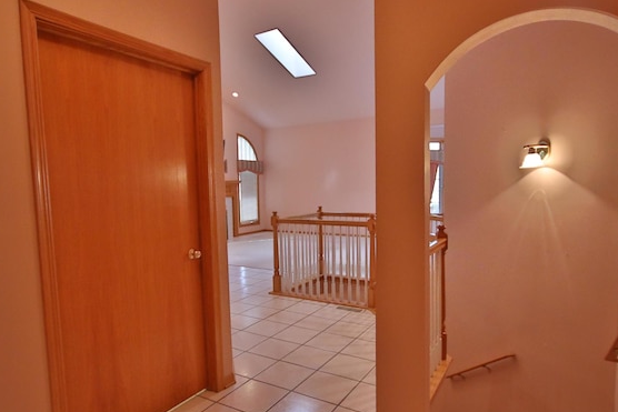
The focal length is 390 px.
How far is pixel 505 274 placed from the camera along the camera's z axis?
11.7 feet

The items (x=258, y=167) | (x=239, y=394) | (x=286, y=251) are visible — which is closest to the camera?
(x=239, y=394)

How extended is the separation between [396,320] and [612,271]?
208cm

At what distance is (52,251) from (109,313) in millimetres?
494

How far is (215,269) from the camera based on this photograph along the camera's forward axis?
244 centimetres

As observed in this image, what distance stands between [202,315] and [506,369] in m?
2.90

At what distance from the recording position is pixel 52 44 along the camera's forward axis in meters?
1.75

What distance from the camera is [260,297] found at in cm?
470

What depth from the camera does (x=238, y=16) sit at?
6598 millimetres

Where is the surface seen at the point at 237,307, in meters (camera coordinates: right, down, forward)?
(-0.81, 1.14, 4.32)

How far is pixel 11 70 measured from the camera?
4.98 feet

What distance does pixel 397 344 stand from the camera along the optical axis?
197 cm

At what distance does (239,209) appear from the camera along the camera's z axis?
35.7ft

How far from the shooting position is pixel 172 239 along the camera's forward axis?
2.31 meters

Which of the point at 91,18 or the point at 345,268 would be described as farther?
the point at 345,268

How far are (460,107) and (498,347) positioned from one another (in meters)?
2.36

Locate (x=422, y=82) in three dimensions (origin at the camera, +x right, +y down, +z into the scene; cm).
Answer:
(53, -58, 183)

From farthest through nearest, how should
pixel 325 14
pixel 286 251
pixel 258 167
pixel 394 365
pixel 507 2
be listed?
pixel 258 167 > pixel 325 14 > pixel 286 251 > pixel 394 365 > pixel 507 2

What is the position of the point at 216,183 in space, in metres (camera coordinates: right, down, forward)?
(-0.59, -0.14, 2.46)

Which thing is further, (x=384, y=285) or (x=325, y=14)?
(x=325, y=14)

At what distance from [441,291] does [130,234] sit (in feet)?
6.96

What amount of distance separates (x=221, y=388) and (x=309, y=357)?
2.54ft

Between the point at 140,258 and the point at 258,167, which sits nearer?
the point at 140,258
